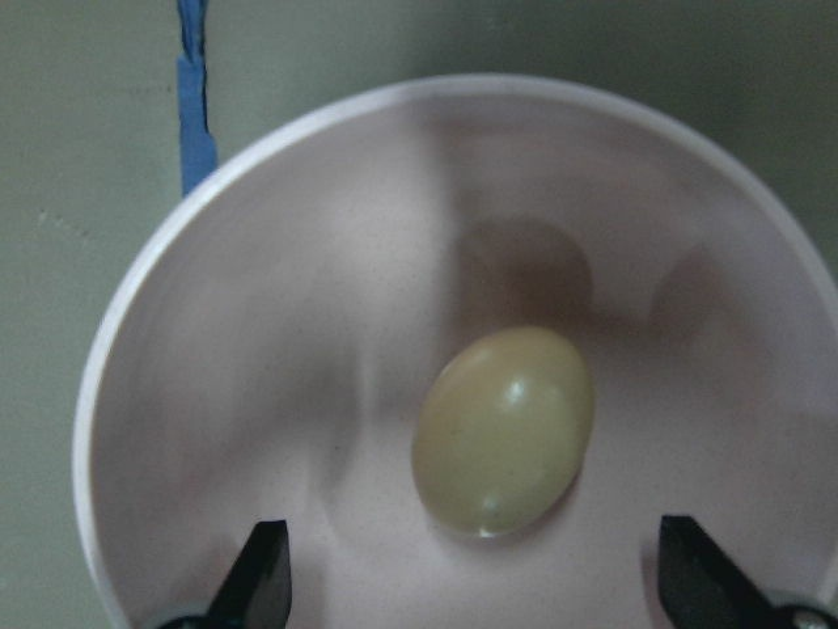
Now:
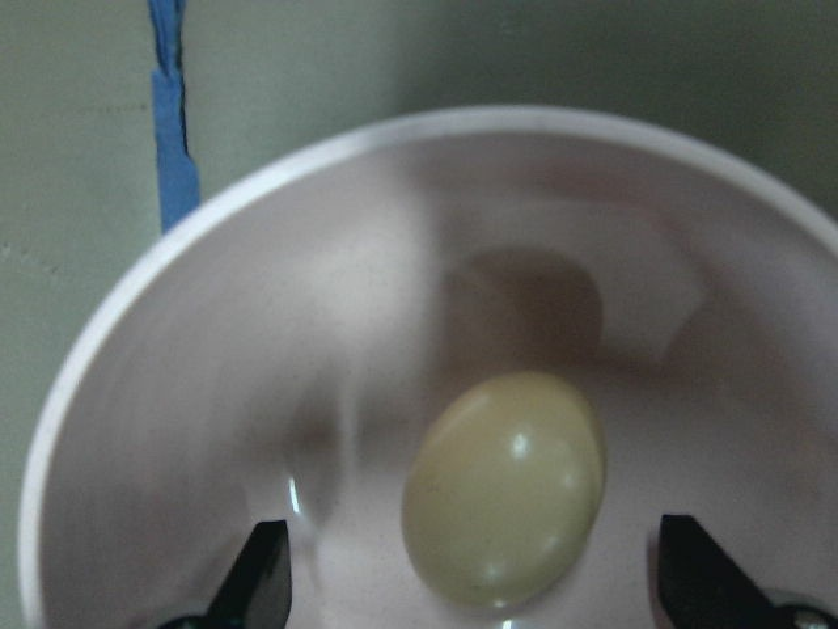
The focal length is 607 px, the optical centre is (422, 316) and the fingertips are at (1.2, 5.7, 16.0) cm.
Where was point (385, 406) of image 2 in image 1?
[395, 365]
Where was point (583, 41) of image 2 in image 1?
[565, 36]
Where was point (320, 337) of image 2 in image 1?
[335, 297]
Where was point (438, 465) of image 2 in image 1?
[443, 412]
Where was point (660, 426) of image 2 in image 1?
[640, 381]
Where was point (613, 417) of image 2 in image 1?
[601, 373]
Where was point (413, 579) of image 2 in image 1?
[419, 514]
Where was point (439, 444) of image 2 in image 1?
[445, 394]
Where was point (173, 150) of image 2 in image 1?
[195, 127]
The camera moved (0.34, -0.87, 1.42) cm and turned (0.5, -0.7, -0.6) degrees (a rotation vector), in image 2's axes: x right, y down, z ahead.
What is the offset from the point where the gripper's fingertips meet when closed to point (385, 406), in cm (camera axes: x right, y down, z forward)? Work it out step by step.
Match in image 1: (395, 365)
Lens distortion: small
Without the rotation = (395, 365) rotated by (-0.5, 0.7, 0.6) degrees = (402, 370)
Disparity in y = 370 - 406 = -36 px
Pixels from centre = 370 - 316 = 54 px
Depth = (focal length * move down - pixels from centre * move ahead) / disparity = (607 * (-0.87) - 54 * 1.42) / (-36) = (-528.09 - 76.68) / (-36) = -604.77 / (-36) = 16.8 cm
Right of the camera = (x - centre x) * depth / focal length = (385 - 422) * 16.8 / 607 = -1.0 cm
Down from the camera = (y - centre y) * depth / focal length = (406 - 316) * 16.8 / 607 = 2.5 cm
From the fingertips = (right, down, depth) - fingertips = (-1.0, 2.5, 16.8) - (1.2, 5.7, 16.0) = (-2.2, -3.2, 0.8) cm
Between the fingers? no
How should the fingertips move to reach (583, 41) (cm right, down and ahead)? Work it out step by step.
Match in image 1: (565, 36)
Lens distortion: small
Without the rotation = (565, 36) rotated by (-0.5, 0.7, 0.6) degrees = (575, 43)
Disparity in x = 575 - 583 = -8 px, too small to triangulate
Estimated depth ~ 14.7 cm
Right of the camera = (x - centre x) * depth / focal length = (583 - 422) * 14.7 / 607 = 3.9 cm
Down from the camera = (y - centre y) * depth / focal length = (41 - 316) * 14.7 / 607 = -6.7 cm
From the fingertips = (right, down, depth) - fingertips = (3.9, -6.7, 14.7) - (1.2, 5.7, 16.0) = (2.7, -12.4, -1.3) cm
Between the fingers? no
